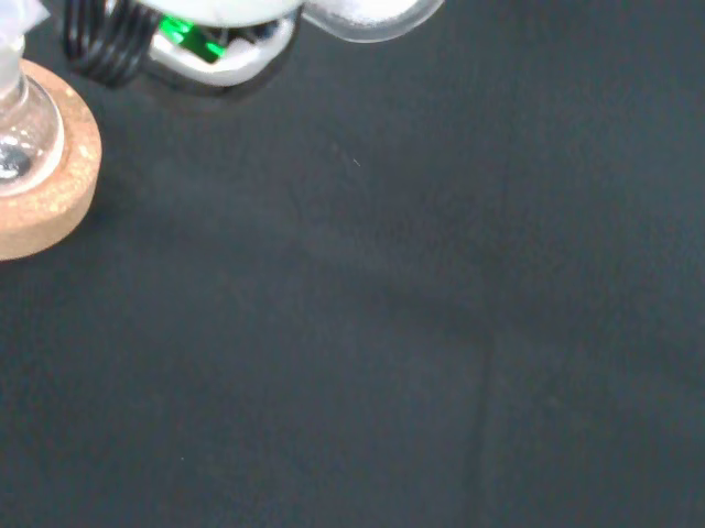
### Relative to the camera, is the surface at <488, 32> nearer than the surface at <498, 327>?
Nope

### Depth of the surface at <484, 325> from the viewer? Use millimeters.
362

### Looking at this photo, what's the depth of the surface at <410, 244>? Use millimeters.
360

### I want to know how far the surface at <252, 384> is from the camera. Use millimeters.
294

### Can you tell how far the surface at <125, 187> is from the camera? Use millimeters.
301

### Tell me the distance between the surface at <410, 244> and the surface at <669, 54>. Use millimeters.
331

